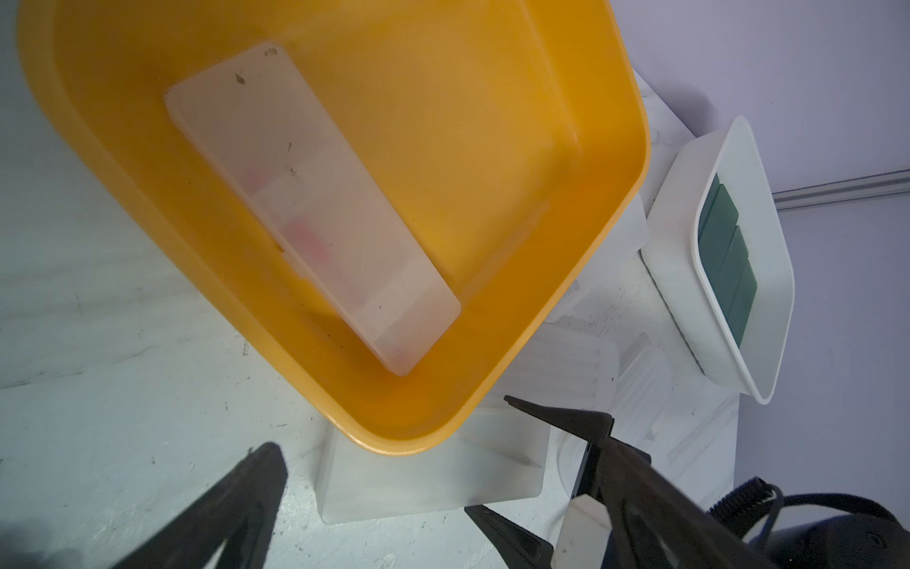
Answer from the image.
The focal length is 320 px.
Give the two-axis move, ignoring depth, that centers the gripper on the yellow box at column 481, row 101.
Right 31 mm and up 92 mm.
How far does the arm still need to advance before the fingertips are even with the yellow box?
263 mm.
